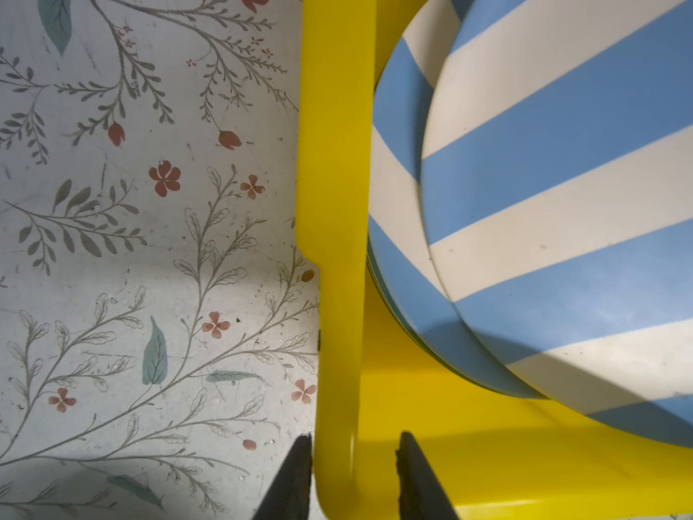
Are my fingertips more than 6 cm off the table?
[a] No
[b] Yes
[b] Yes
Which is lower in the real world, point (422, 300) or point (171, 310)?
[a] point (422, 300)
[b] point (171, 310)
[b] point (171, 310)
